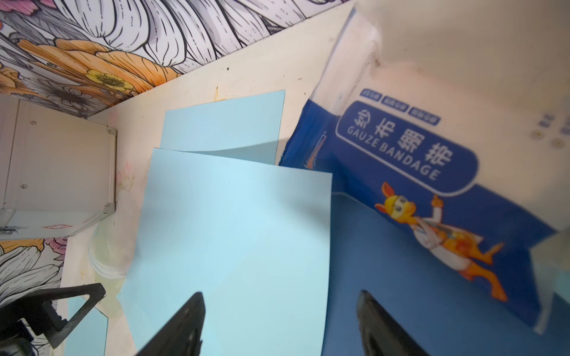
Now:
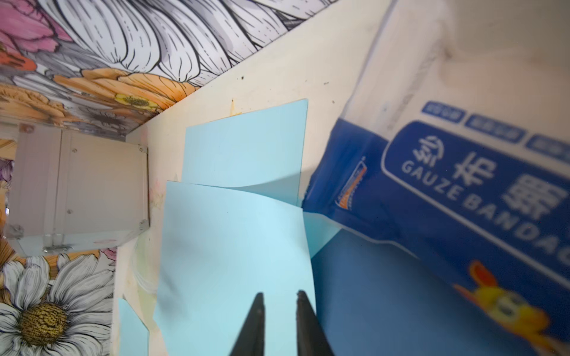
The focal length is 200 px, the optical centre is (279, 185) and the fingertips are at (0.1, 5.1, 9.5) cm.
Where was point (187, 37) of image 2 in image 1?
[179, 25]
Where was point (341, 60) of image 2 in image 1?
[312, 61]
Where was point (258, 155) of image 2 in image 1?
[240, 132]
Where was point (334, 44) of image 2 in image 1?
[307, 49]
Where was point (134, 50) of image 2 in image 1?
[122, 28]
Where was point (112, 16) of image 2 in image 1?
out of view
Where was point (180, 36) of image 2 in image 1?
[172, 23]
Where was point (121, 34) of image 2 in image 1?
[112, 10]
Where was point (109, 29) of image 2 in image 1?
[101, 4]
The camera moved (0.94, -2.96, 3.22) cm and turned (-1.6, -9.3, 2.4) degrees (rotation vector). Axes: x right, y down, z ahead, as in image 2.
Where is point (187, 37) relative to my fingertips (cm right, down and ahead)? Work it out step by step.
Match in image 1: (179, 25)
Lens distortion: small
With the camera's turn undone = (179, 25) rotated by (1.6, 9.3, -2.4) degrees = (209, 30)
Shift in x = 209 - 187 = 22 px
Pixels from centre = 209 - 279 = -70 px
Depth = (focal length * move right - pixels from centre * move ahead) / shift = (200 * 0.94 - (-70) * 3.22) / 22 = (188 - (-225.4)) / 22 = 413.4 / 22 = 18.8 cm
Right of the camera ≈ -8.7 cm
Down from the camera ≈ -13.1 cm
From the fingertips = (right, down, depth) - fingertips = (-8.7, -13.1, 18.8) - (0.1, 5.1, 9.5) = (-8.8, -18.2, 9.3) cm
Is that point where the fingertips would close? no
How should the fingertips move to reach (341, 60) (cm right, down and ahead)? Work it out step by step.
Match in image 1: (312, 61)
Lens distortion: small, but non-square pixels can throw off triangulation
Estimated depth ≈ 13.1 cm
Right of the camera ≈ 4.1 cm
Down from the camera ≈ -7.7 cm
From the fingertips = (right, down, depth) - fingertips = (4.1, -7.7, 13.1) - (0.1, 5.1, 9.5) = (4.0, -12.8, 3.6) cm
Is that point where the fingertips would close? no
